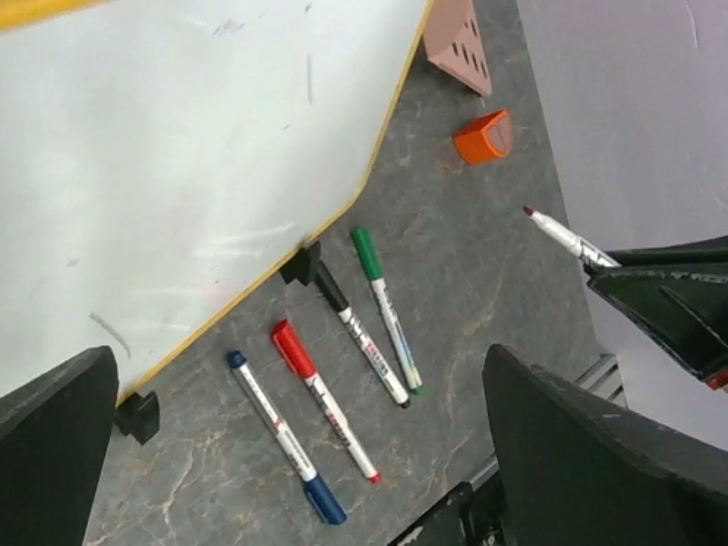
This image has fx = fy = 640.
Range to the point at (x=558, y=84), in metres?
Roughly 0.815 metres.
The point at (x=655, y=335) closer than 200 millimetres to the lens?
No.
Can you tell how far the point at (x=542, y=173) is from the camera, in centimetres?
Roughly 76.9 centimetres.
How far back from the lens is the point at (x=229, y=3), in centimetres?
Roughly 20.3 centimetres.
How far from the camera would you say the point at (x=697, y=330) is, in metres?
Roughly 0.359 metres.
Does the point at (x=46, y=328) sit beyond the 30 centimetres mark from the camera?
No.
